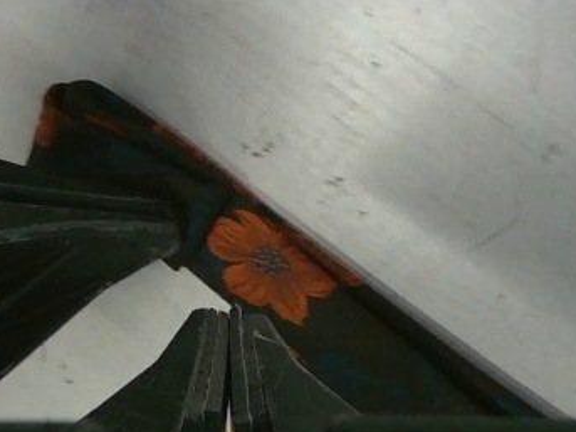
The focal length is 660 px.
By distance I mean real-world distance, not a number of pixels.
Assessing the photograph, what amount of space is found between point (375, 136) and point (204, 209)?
0.194 ft

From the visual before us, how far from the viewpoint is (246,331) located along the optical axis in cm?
12.1

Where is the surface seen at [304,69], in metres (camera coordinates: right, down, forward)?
(0.005, -0.041, 0.188)

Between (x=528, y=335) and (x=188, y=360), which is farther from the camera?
(x=528, y=335)

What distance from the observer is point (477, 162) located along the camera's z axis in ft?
0.583

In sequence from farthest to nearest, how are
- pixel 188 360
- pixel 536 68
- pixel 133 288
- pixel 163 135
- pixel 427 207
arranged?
1. pixel 133 288
2. pixel 163 135
3. pixel 427 207
4. pixel 536 68
5. pixel 188 360

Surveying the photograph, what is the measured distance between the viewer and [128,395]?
8.8cm

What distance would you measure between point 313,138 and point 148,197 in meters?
0.056

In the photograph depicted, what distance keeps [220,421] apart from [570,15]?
12.6 centimetres

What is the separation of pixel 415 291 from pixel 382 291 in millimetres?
10

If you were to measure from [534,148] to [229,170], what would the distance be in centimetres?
9.0

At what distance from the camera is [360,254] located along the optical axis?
202mm

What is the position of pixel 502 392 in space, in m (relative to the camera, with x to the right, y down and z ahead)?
(0.062, 0.051, 0.198)

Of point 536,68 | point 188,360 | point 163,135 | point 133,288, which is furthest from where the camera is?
point 133,288

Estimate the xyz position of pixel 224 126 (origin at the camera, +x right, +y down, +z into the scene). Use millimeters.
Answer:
(-20, -28, 205)

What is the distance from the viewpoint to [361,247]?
201 mm

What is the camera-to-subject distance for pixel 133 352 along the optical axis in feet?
0.854

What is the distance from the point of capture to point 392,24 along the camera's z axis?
0.174m

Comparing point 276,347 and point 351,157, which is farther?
point 351,157

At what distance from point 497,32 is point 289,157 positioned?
67 millimetres

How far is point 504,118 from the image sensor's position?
6.74 inches

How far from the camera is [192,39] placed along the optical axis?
0.199 metres

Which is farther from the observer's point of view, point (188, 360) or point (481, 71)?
point (481, 71)
